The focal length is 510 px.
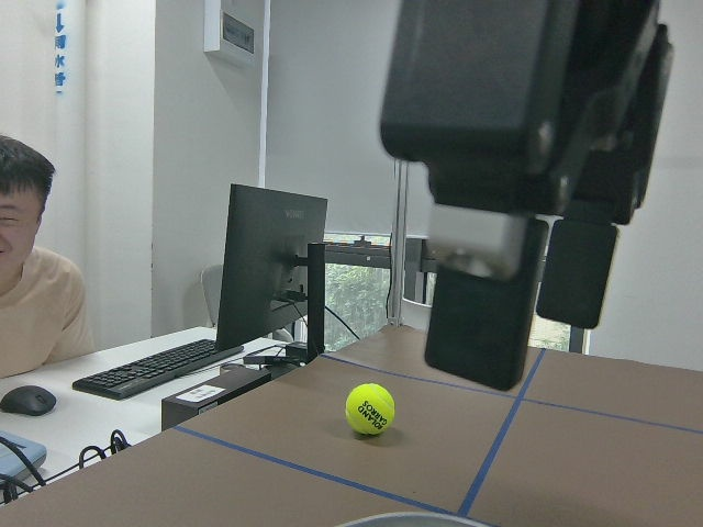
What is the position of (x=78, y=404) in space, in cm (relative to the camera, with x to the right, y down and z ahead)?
(-54.1, 27.6, 100.9)

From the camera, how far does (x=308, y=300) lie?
3.893 feet

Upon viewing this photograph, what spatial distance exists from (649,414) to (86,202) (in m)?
2.31

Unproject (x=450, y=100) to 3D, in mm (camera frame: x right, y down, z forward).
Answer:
(17, -28, 88)

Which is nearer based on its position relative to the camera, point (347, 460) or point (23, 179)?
point (347, 460)

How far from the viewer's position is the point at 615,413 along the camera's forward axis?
82.8 centimetres

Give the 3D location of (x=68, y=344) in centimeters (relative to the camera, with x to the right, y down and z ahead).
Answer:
(-71.1, 19.8, 128.0)

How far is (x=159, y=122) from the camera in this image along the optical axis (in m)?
2.18

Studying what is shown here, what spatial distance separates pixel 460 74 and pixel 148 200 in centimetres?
229.3

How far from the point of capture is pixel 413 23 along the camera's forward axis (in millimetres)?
93

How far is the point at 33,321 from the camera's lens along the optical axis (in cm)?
115.7

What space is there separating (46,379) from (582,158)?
1.29m

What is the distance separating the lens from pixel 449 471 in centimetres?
61.4

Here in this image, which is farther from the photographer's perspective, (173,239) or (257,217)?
(173,239)

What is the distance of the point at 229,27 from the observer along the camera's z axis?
2458 millimetres

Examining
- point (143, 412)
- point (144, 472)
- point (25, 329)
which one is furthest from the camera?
point (25, 329)

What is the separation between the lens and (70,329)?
50.28 inches

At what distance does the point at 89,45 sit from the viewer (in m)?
2.22

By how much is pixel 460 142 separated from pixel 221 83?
104.39 inches

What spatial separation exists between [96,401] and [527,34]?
113.1 centimetres

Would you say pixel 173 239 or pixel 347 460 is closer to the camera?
pixel 347 460

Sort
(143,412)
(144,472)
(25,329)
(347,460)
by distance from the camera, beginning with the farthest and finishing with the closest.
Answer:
(25,329)
(143,412)
(347,460)
(144,472)

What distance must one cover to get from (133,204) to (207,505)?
1.95 meters
